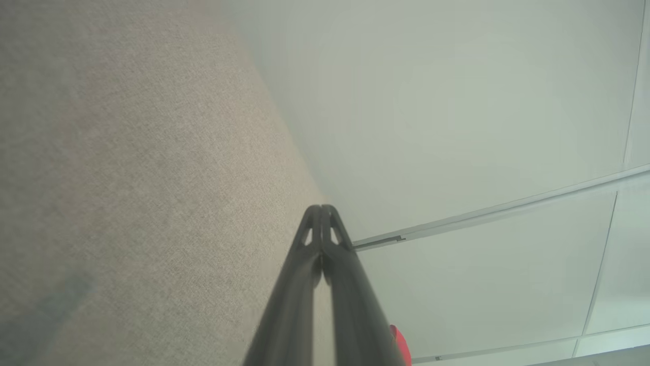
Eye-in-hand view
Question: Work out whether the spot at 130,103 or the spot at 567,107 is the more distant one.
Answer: the spot at 567,107

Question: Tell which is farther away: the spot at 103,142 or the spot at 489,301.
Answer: the spot at 489,301

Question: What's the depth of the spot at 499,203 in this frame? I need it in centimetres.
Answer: 87.3 cm

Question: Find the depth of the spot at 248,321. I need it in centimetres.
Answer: 21.7 cm

